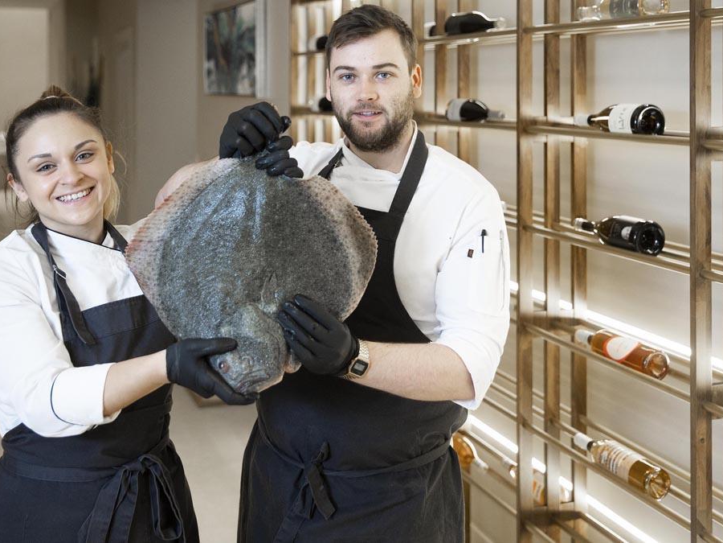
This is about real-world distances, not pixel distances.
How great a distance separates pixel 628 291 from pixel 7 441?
1.69m

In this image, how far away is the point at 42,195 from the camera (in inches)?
60.0

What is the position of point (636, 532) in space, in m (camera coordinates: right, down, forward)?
(0.80, 0.76, 2.55)

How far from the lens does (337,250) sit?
1.33 meters

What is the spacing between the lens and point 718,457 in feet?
7.29

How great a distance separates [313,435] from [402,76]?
2.36 feet

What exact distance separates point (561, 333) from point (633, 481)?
52 centimetres

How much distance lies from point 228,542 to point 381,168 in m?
2.18

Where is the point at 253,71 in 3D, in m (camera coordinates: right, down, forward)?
(-0.59, -1.08, 4.78)

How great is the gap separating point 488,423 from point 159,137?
340cm

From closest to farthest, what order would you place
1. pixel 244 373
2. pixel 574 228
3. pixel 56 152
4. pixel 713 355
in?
pixel 244 373
pixel 56 152
pixel 713 355
pixel 574 228

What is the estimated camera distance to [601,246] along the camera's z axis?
2.30 m

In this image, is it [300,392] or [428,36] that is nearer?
[300,392]

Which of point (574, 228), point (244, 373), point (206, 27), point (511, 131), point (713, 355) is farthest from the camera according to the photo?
point (206, 27)

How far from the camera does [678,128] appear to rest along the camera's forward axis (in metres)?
2.26

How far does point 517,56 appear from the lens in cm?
262

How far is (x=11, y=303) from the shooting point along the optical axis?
1429mm

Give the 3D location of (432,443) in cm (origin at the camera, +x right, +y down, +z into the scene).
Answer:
(15, 35, 181)

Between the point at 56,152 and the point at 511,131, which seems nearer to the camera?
the point at 56,152

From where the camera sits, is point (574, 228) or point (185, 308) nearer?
point (185, 308)

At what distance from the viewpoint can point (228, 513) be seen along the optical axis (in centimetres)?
369

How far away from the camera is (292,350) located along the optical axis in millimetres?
1265

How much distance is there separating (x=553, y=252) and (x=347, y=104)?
47.5 inches
